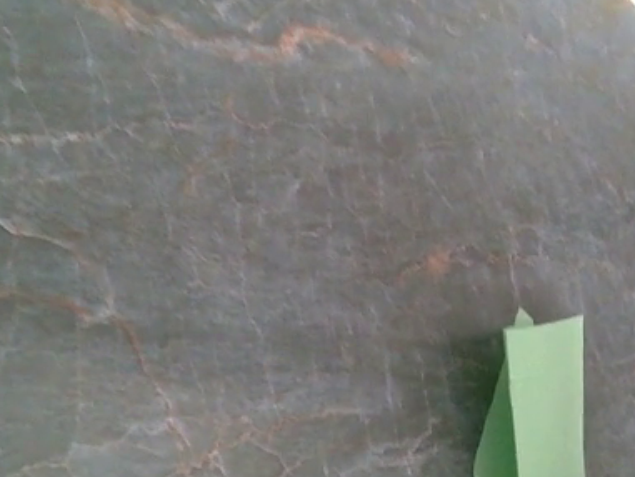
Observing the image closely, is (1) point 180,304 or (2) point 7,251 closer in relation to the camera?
(2) point 7,251

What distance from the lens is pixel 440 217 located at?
1.010ft

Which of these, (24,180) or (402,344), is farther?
(402,344)

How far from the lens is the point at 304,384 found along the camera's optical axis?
22.7 centimetres

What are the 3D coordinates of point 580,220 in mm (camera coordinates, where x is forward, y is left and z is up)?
(405, -165, 11)

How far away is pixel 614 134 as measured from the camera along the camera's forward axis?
0.479m

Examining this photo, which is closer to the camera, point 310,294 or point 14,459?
point 14,459

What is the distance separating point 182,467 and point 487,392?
0.158 meters

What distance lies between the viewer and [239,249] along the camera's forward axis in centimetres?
22.6

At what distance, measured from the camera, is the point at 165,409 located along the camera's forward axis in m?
0.191

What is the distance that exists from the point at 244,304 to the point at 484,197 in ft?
0.546

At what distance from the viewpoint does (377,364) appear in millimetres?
252

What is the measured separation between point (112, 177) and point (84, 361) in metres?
0.057

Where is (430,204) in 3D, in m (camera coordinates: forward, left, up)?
(0.306, -0.053, 0.016)

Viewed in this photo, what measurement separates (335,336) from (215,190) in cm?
6.9

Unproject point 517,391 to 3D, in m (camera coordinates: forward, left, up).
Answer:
(0.281, -0.088, -0.067)

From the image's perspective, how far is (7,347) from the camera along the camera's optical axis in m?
0.169

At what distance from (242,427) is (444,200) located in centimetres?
15.7

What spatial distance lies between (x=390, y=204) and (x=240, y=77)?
3.27 inches

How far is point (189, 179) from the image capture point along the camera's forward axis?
222 mm

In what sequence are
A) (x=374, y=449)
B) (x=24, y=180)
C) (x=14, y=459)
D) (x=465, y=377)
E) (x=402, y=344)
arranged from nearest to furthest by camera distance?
(x=14, y=459) < (x=24, y=180) < (x=374, y=449) < (x=402, y=344) < (x=465, y=377)

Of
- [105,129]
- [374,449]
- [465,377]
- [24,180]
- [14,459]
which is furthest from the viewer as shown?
[465,377]

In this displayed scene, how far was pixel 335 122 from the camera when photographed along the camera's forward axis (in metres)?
0.278
